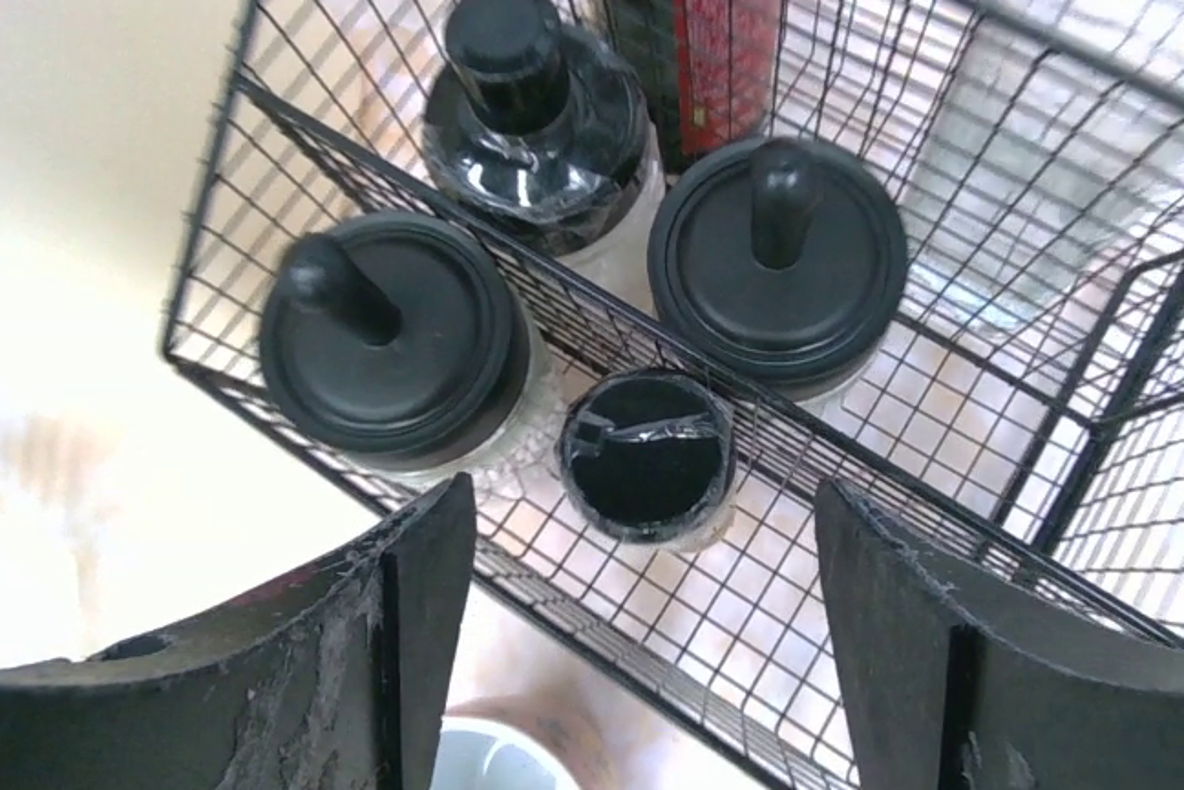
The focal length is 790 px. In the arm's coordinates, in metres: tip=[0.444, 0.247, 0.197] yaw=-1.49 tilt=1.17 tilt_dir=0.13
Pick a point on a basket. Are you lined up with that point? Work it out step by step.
Basket: at (1124, 448)
Spot straight below the gripper: (660, 514)
Error right in the picture ≈ 0.151 m
Error up in the picture ≈ 0.035 m
Picture right, in the arm's axes = (cos(yaw), sin(yaw)) = (cos(-1.49), sin(-1.49)) = (0.081, -0.997)
Picture up, in the arm's axes = (-sin(yaw), cos(yaw)) = (0.997, 0.081)
Move = error right × picture right + error up × picture up = 0.151 × (0.081, -0.997) + 0.035 × (0.997, 0.081) = (0.047, -0.148) m
Goal = tip + move = (0.444, 0.247) + (0.047, -0.148) = (0.491, 0.099) m
Length of the move = √(0.047² + (-0.148)²) = 0.155 m
Lined up (within 0.02 m)? 0.155 ≥ 0.02, so no
